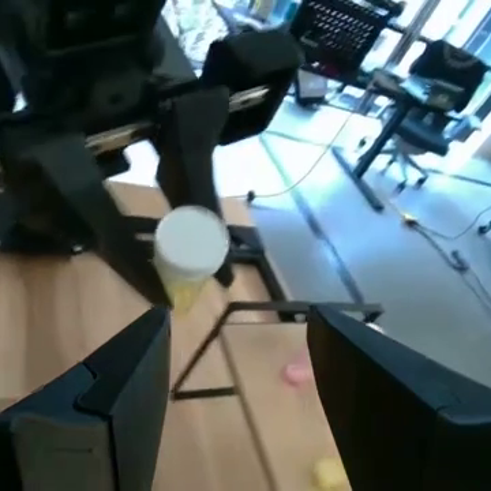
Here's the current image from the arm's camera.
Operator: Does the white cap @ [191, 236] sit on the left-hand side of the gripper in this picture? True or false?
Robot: True.
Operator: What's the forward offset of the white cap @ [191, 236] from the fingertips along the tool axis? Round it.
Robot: 0.06 m.
